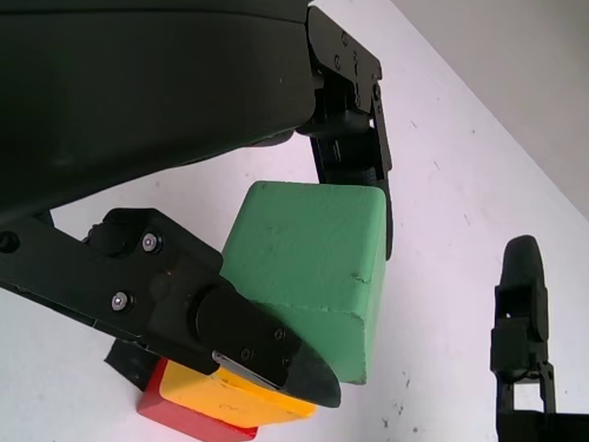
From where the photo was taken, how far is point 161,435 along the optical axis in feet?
0.792

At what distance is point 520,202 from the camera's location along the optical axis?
0.606 meters

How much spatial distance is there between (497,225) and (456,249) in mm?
105

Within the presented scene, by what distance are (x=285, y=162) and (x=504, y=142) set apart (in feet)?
1.355

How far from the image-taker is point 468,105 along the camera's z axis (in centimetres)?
62.6

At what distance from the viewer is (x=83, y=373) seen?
9.03 inches

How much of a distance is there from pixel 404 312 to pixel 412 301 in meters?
0.018

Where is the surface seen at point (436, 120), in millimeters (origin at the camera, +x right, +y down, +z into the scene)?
(169, -119, 557)

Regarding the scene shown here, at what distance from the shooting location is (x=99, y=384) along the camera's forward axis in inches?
9.13

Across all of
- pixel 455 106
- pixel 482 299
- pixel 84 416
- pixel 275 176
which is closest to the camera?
pixel 84 416

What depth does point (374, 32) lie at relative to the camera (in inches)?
21.62

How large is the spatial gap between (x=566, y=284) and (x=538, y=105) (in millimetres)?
234

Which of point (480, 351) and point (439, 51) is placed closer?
point (480, 351)

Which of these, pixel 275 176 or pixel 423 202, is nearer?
pixel 275 176

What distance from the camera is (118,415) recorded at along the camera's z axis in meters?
0.232

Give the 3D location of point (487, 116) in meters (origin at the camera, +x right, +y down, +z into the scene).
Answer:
(0.268, -0.146, 0.652)

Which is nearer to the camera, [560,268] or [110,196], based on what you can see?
[110,196]

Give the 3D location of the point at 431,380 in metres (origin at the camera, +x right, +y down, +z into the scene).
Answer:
(0.111, 0.129, 0.378)

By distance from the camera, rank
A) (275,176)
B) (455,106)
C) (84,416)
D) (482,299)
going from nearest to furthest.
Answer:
(84,416)
(275,176)
(482,299)
(455,106)

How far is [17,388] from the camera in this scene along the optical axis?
209 millimetres

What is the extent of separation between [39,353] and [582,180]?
0.700m

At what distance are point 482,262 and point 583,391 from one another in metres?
0.190

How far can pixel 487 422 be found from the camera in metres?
0.399
